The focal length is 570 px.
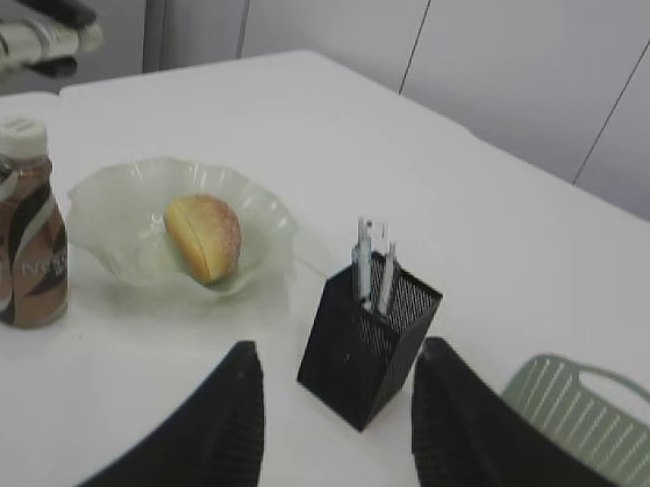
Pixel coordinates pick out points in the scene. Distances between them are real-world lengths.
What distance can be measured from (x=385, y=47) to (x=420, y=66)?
9.5 centimetres

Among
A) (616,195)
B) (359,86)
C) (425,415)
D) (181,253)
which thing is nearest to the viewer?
(425,415)

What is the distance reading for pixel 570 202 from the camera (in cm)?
93.5

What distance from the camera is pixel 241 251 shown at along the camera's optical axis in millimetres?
621

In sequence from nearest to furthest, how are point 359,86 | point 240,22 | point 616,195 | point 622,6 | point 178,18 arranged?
point 622,6 < point 616,195 < point 359,86 < point 240,22 < point 178,18

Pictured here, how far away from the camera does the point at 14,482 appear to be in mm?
378

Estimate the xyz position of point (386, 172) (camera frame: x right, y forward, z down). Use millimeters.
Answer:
(95, 876, -110)

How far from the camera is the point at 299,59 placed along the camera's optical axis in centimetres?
123.1

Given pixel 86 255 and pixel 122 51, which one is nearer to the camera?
pixel 86 255

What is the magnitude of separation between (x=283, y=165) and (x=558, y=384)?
19.20 inches

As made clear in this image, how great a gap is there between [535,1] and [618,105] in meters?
0.233

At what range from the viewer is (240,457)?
0.313 feet

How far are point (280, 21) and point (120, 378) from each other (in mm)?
1105

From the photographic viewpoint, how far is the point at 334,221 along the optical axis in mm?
728

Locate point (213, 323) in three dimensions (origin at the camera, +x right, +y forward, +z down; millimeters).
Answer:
(-103, 533, 74)

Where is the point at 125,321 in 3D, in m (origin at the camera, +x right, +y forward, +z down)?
(-0.176, 0.512, 0.069)

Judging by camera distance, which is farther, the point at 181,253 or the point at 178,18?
the point at 178,18

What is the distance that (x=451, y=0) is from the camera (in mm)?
1096

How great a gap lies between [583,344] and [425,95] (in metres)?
0.707

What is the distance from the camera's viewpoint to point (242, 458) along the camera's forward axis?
0.320ft

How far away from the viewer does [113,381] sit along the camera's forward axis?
45.8 centimetres

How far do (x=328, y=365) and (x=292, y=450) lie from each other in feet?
0.229

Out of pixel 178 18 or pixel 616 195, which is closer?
pixel 616 195
